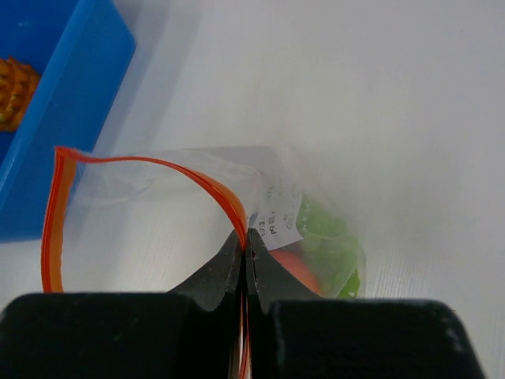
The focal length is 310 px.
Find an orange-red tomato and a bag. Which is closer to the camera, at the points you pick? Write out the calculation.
Orange-red tomato: at (289, 260), depth ≈ 32.3 cm
Bag: at (132, 225), depth ≈ 41.4 cm
Comparison: 32.3 < 41.4
Answer: orange-red tomato
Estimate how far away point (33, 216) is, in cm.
37.7
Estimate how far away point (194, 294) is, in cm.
7.3
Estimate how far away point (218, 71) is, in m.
0.44
